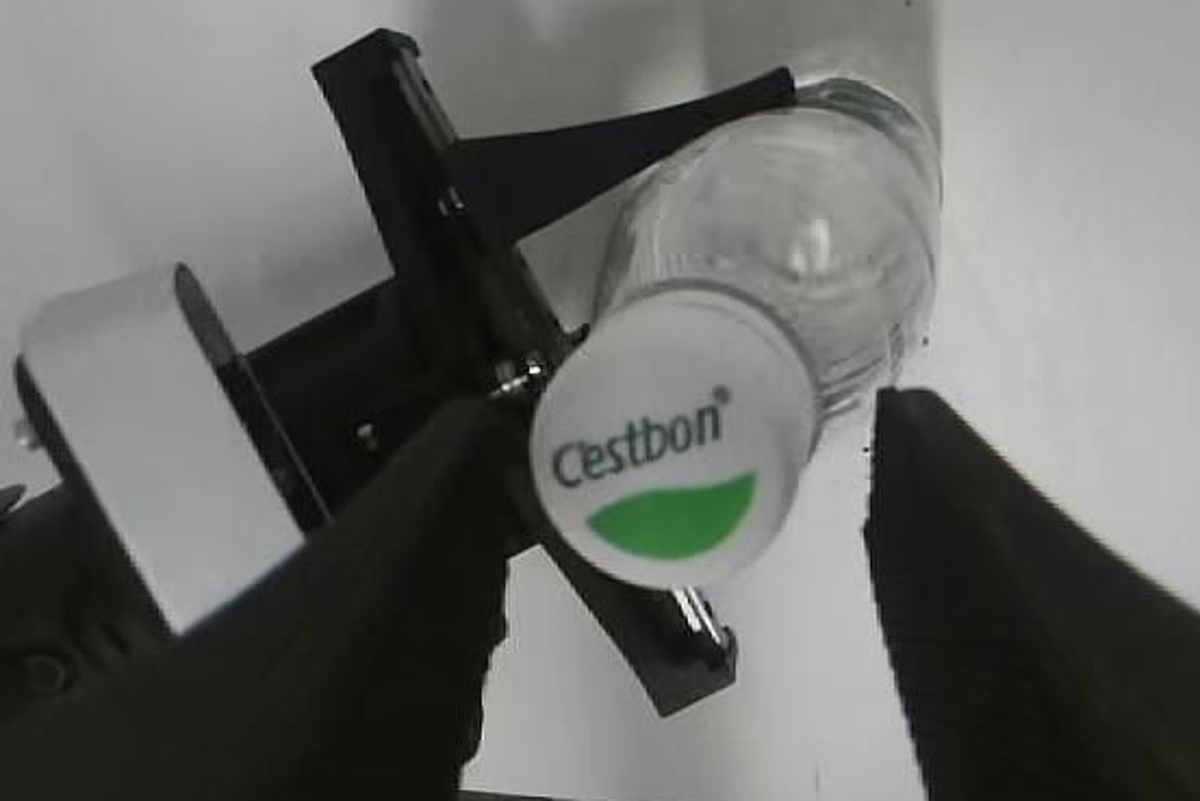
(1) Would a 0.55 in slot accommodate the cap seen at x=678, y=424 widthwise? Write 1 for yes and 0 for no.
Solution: 0
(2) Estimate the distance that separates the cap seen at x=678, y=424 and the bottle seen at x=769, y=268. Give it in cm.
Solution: 4.1 cm
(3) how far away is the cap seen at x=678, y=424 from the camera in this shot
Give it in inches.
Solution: 5.0 in
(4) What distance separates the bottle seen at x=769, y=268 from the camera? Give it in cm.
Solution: 16.1 cm
